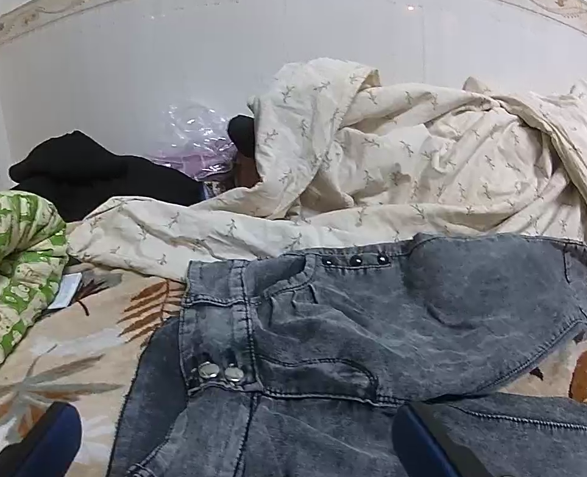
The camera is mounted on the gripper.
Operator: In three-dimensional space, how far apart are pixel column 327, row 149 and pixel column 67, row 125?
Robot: 76cm
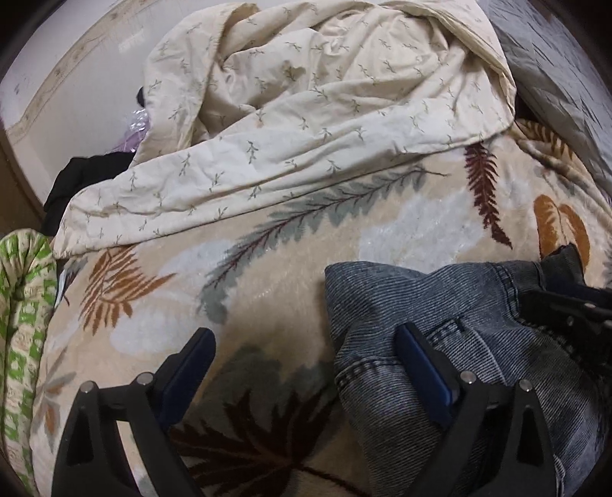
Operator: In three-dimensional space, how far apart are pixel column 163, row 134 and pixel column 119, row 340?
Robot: 24cm
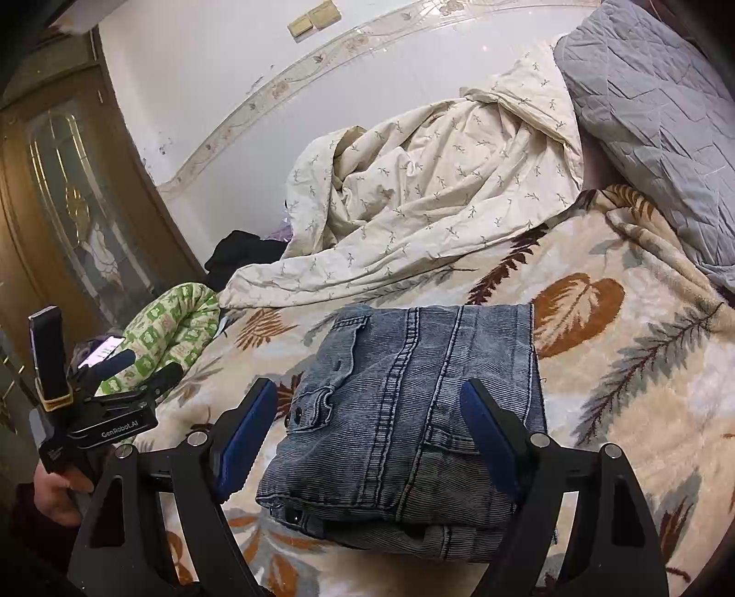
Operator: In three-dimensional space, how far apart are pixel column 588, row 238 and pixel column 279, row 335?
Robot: 52cm
